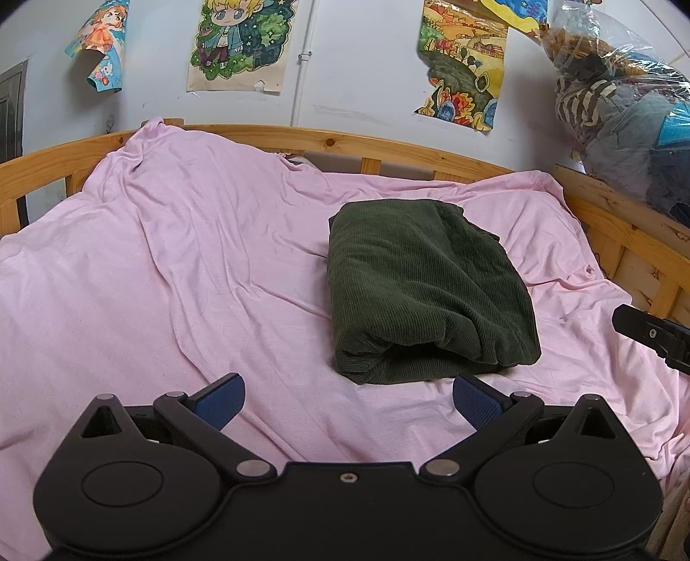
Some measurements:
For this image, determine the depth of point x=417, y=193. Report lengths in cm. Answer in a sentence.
From the lens, point x=417, y=193 is about 74.2 centimeters away.
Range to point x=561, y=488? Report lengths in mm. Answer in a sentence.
Looking through the camera, point x=561, y=488 is about 45 millimeters away.
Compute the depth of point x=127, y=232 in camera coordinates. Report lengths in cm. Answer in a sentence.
From where the picture was taken, point x=127, y=232 is about 33.9 centimeters away.
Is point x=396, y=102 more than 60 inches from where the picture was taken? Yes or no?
No.
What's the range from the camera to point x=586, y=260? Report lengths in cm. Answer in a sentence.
In camera coordinates, point x=586, y=260 has a depth of 57.8 centimeters.
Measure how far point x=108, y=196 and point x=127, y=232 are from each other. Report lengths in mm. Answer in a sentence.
A string stretched from point x=108, y=196 to point x=127, y=232 would measure 104 millimeters.
